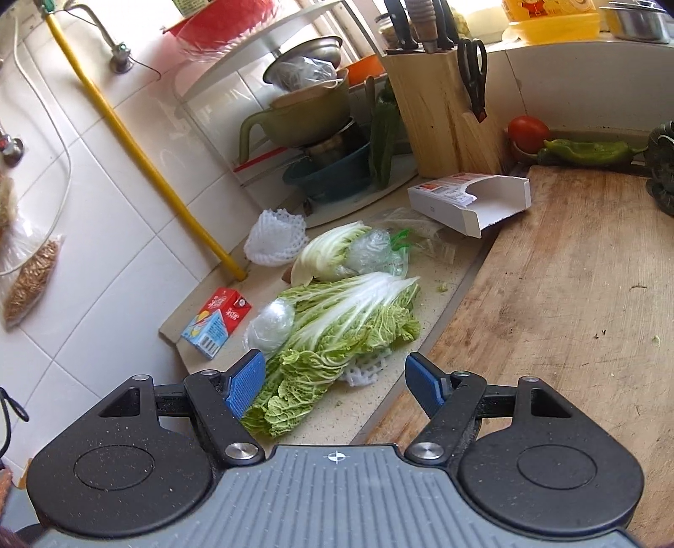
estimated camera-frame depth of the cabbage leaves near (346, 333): 0.290 m
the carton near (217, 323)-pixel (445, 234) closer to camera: pixel (445, 234)
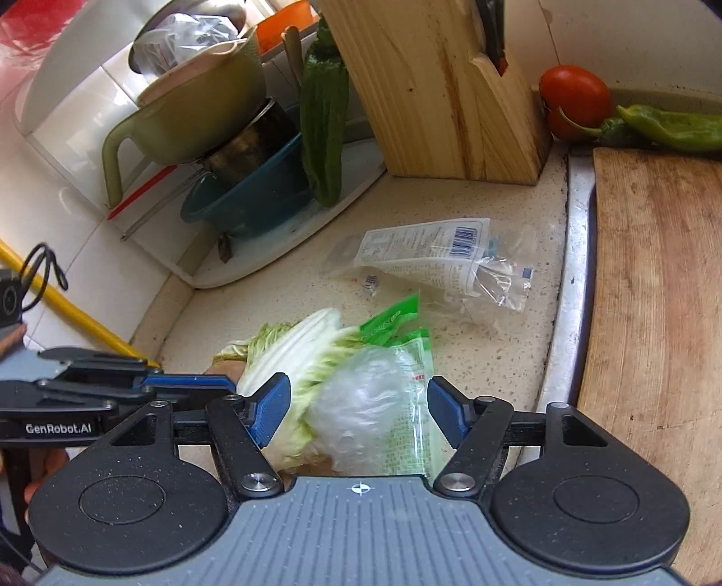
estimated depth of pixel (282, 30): 0.293 m
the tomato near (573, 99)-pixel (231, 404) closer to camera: pixel (231, 404)
